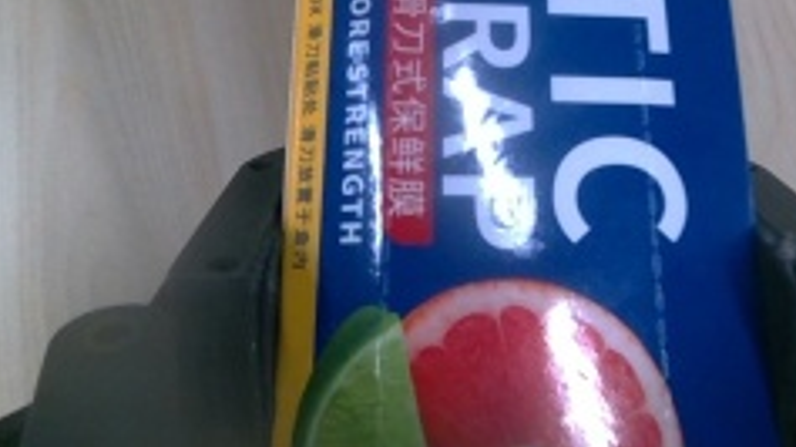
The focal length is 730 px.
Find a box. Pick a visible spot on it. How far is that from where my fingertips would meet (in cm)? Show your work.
Where the fingertips would meet: pixel (486, 196), depth: about 11.2 cm
Box: pixel (525, 404), depth: about 6.2 cm
Forward = object depth - fingertip depth = 6.2 - 11.2 = -5.0 cm
Right of the fingertips: about -0.1 cm
Down from the fingertips: about 1.5 cm
Straight-line distance = sqrt(forward^2 + right^2 + down^2) = sqrt((-5.0)^2 + (-0.1)^2 + 1.5^2) = 5.2 cm
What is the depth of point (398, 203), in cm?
6.5
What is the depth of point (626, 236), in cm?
6.6
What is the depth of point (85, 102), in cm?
20.1
